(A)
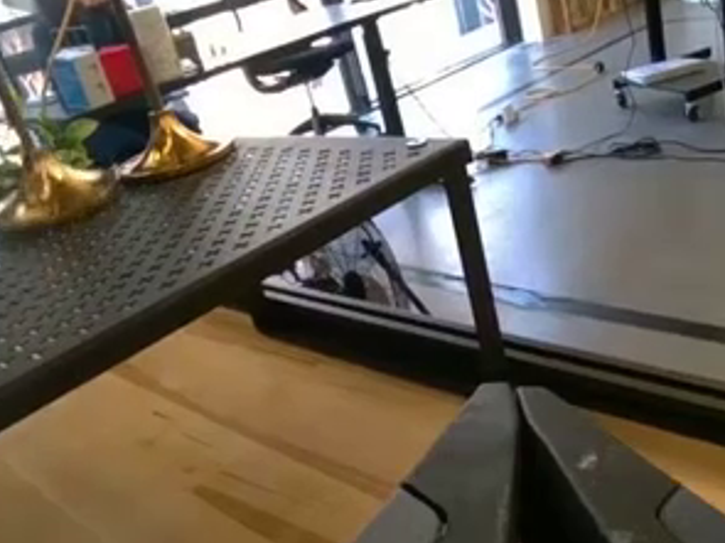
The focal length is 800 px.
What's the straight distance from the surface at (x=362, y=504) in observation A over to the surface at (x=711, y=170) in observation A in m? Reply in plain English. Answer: Close to 2.787 m.
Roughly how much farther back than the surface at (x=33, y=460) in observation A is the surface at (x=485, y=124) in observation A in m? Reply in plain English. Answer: 3.511 m.
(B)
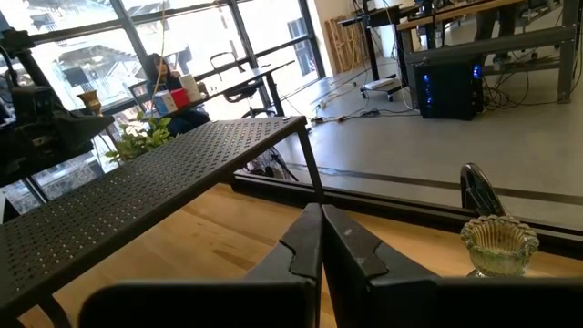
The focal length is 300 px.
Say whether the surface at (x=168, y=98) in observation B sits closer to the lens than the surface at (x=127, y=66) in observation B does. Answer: Yes.
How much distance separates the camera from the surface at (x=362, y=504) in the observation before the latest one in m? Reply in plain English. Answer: Maybe 0.367 m.
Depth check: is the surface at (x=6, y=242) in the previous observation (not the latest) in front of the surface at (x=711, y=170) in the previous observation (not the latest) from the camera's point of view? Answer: Yes.
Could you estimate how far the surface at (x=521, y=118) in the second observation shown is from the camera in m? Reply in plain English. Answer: 2.245 m.
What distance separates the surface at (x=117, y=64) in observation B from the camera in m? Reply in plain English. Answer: About 3.045 m.
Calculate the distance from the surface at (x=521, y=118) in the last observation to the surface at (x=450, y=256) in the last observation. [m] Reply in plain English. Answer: About 2.542 m apart.
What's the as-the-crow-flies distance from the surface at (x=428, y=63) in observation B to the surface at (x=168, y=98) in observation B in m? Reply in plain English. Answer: Somewhere around 2.144 m.
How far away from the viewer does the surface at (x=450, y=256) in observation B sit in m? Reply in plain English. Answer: Looks like 0.292 m.
